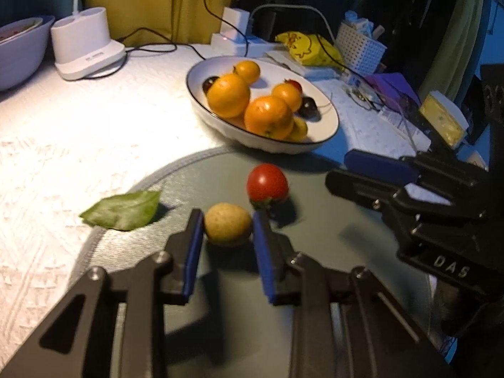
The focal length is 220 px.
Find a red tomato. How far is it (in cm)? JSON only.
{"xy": [267, 183], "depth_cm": 14.2}
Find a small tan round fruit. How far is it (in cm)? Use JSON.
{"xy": [227, 224], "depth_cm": 10.8}
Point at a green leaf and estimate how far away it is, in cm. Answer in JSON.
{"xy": [123, 210], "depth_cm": 13.0}
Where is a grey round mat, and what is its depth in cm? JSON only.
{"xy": [318, 246], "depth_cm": 14.4}
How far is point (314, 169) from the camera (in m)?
0.198
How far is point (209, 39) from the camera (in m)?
0.367
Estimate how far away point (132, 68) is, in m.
0.265
